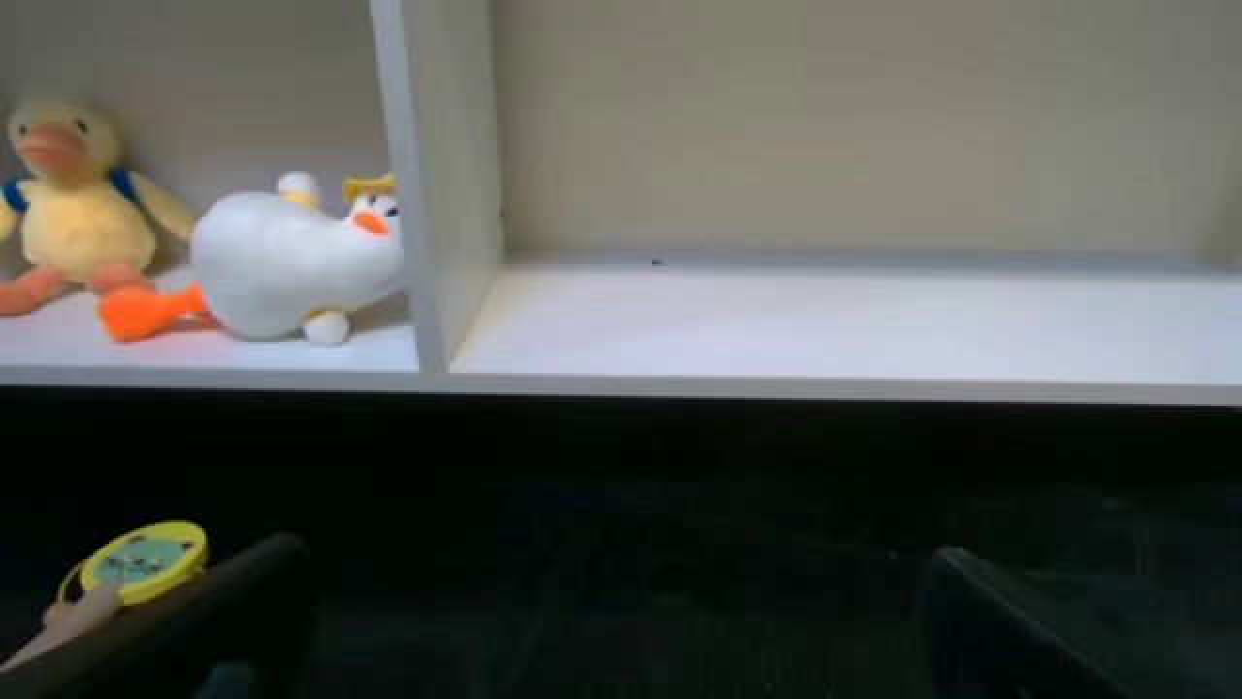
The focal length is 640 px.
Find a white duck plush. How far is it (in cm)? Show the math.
Location: (295, 265)
Endpoints: (250, 337), (253, 193)
Span in the image = √((253 - 250)² + (337 - 193)²) = 144 px
True span ≈ 7.2 cm
Depth = focal length × true span / span in the image = 640 × 7.2 / 144 = 32.0 cm
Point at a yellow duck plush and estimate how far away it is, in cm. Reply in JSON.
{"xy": [88, 235], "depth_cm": 35.9}
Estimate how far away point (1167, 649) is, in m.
0.268
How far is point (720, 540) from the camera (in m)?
0.324
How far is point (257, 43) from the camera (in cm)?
38.9
